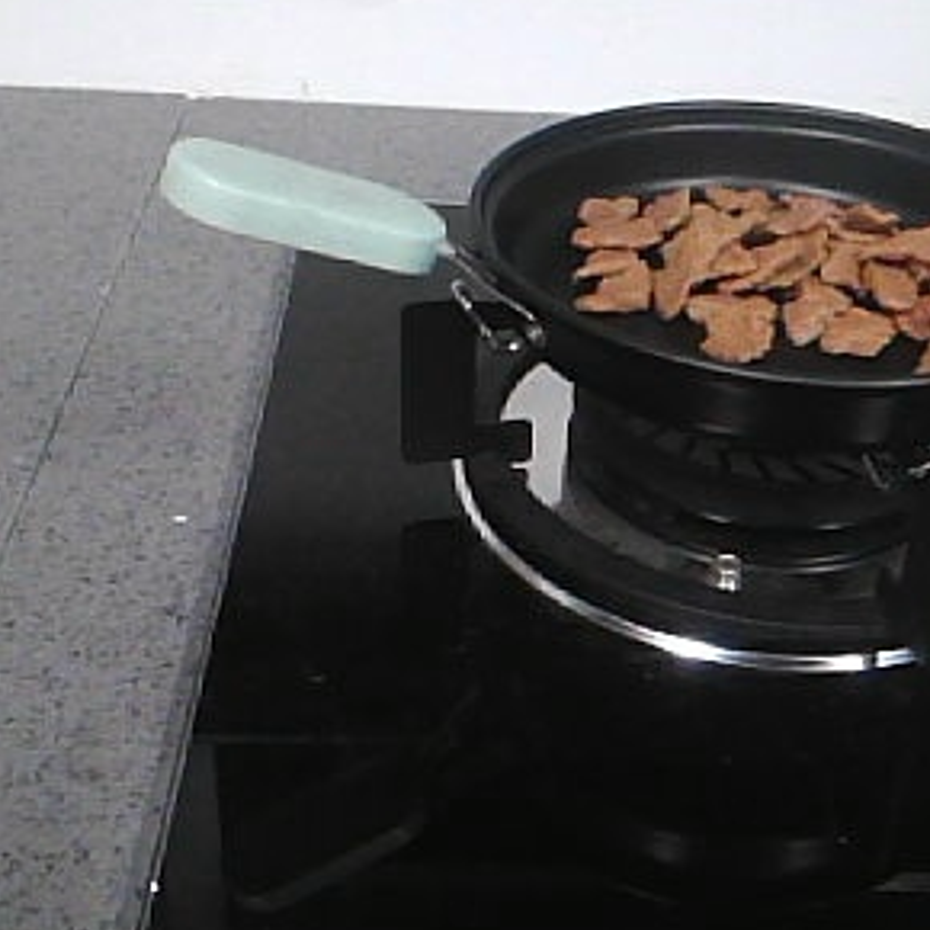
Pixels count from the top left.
**In image coordinates, is the frying pan seen at <796, 396> located right or left of the pale green handle?**
Right

**Picture-wise, is the pale green handle up or down from the frying pan seen at <796, 396>?**
Up

